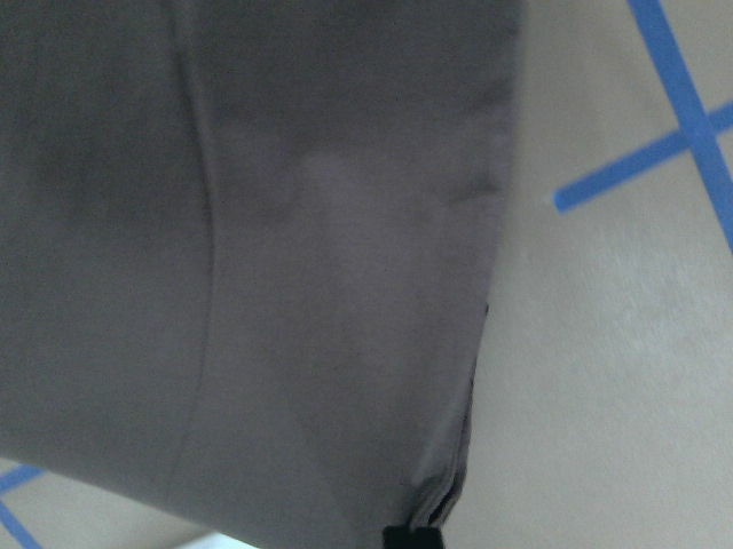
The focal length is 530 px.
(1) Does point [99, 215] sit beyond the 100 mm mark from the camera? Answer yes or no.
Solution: Yes.
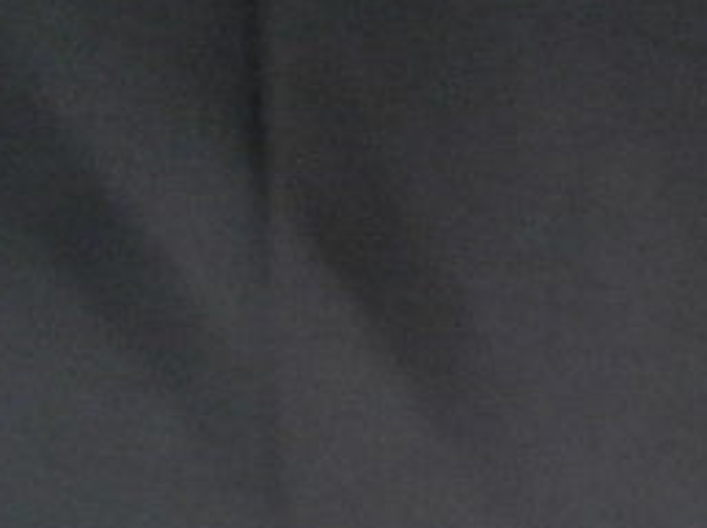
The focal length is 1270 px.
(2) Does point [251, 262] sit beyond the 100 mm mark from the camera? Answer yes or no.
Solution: Yes.
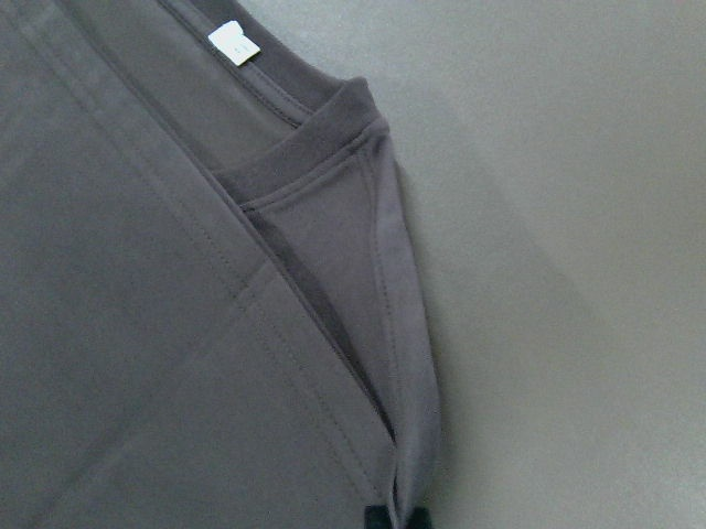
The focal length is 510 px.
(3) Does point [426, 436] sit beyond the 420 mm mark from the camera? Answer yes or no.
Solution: No.
